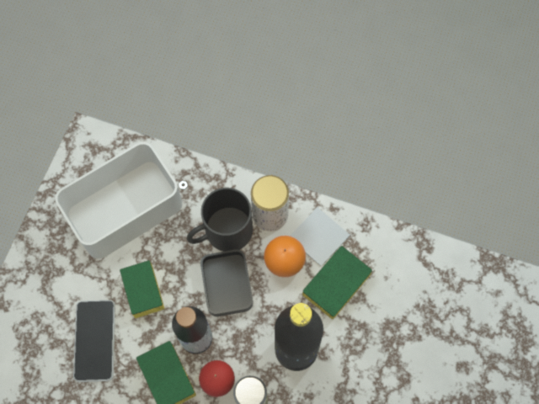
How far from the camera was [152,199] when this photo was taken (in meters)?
1.582

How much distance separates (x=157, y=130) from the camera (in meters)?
2.521

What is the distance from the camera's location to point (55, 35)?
2.630m

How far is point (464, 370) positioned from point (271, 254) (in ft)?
1.276

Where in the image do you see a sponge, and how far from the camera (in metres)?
(141, 289), 1.492 metres

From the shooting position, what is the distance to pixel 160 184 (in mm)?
1591

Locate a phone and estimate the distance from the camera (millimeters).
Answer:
(94, 341), 1490 millimeters

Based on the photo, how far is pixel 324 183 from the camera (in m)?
2.461

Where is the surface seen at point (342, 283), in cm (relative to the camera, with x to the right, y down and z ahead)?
(12.8, 14.3, 149.9)

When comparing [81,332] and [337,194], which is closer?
[81,332]

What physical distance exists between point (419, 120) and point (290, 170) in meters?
0.413

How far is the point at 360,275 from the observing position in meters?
1.503

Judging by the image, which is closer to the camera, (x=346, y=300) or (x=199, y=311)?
(x=199, y=311)

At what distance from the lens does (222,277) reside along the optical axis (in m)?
1.532

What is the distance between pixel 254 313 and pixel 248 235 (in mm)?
139

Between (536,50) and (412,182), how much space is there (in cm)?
58.6

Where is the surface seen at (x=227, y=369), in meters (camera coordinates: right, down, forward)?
(-0.070, 0.282, 1.432)

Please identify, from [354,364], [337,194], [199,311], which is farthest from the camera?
[337,194]

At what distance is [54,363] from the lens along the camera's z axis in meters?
1.487
